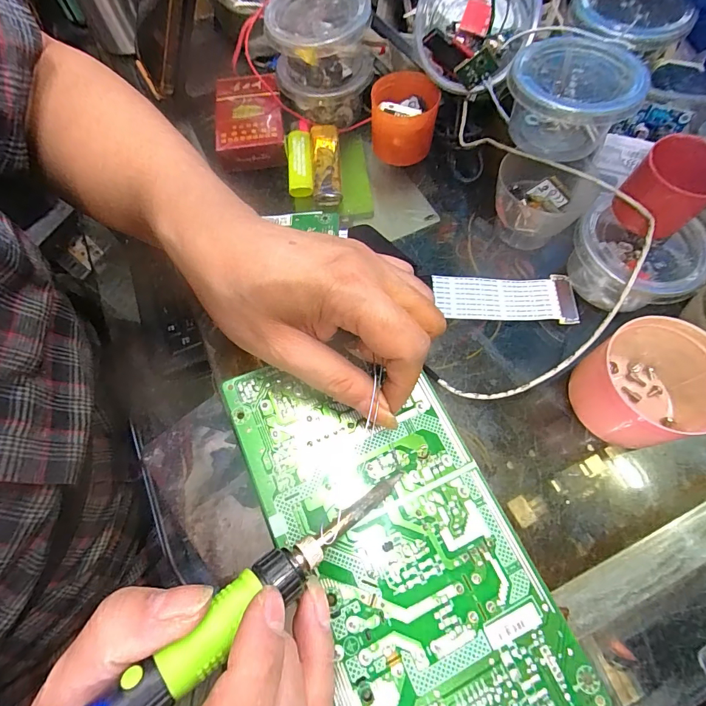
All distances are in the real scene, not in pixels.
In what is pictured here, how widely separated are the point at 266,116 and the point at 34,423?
0.924 ft

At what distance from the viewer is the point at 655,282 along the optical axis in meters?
0.237

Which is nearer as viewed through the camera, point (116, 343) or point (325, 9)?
point (325, 9)

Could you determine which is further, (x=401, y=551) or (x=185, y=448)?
(x=185, y=448)

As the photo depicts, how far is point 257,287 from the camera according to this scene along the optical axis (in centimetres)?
18.5

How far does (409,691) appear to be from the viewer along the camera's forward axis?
6.97 inches

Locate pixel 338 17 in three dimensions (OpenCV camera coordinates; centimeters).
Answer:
(-1.1, -25.8, 30.5)

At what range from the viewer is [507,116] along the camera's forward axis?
28.3 cm

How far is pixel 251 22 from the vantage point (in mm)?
327

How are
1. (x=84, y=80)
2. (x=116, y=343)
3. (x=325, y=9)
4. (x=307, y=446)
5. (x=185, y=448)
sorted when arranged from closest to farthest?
1. (x=307, y=446)
2. (x=84, y=80)
3. (x=325, y=9)
4. (x=185, y=448)
5. (x=116, y=343)

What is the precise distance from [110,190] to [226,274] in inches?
5.20

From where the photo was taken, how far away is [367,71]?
33.1cm

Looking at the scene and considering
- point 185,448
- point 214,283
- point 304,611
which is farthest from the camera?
point 185,448

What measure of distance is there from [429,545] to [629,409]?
0.424 ft

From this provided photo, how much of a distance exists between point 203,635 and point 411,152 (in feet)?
1.106

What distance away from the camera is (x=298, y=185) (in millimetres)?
319

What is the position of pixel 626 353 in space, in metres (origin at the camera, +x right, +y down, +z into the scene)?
(0.176, 0.001, 0.257)

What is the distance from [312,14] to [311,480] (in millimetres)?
349

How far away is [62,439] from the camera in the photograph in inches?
10.49

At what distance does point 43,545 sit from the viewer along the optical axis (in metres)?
0.267

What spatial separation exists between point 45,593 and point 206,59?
515 millimetres

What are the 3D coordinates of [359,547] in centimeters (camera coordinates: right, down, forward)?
(0.4, 9.7, 20.0)
